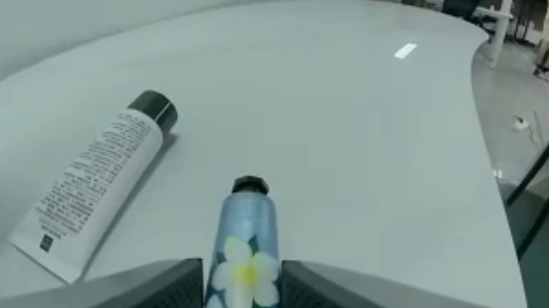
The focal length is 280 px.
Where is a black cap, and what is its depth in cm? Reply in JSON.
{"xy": [158, 107], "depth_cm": 18.0}
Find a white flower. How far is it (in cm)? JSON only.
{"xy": [246, 275], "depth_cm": 10.0}
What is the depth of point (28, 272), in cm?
10.8
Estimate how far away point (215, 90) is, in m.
0.263
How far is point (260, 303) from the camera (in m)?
0.095
